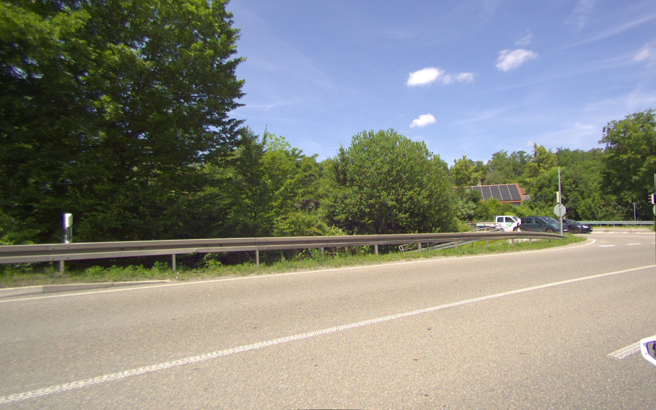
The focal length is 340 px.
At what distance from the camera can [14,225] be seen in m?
7.63

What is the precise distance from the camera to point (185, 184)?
1168 cm

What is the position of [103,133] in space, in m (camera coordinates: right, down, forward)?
(-6.07, -1.89, 8.96)

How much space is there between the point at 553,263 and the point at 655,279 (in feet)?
7.63

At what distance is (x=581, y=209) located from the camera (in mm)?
47094

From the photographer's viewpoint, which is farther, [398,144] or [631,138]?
[631,138]

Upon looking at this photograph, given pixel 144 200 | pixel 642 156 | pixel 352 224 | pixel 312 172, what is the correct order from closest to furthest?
pixel 144 200 < pixel 352 224 < pixel 312 172 < pixel 642 156

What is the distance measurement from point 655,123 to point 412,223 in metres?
45.3

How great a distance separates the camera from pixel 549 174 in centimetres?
5819

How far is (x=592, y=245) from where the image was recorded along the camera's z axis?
15469 mm

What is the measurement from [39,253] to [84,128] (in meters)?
3.43

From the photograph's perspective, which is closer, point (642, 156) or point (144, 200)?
point (144, 200)

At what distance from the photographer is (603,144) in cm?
4695

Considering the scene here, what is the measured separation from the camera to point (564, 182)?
56.8 meters

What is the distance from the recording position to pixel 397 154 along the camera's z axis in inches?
903

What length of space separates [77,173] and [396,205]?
16494 millimetres

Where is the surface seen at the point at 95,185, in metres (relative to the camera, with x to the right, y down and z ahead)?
(-6.25, -0.55, 8.93)

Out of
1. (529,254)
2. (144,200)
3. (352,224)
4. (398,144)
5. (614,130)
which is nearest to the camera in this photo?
(144,200)

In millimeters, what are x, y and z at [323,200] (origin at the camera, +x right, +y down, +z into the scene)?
(-414, -443, 20964)

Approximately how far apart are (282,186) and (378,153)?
11.7 meters

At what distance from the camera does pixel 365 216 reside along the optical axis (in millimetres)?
20230

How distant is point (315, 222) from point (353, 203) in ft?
8.60

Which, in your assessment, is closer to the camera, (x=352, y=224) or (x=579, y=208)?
(x=352, y=224)
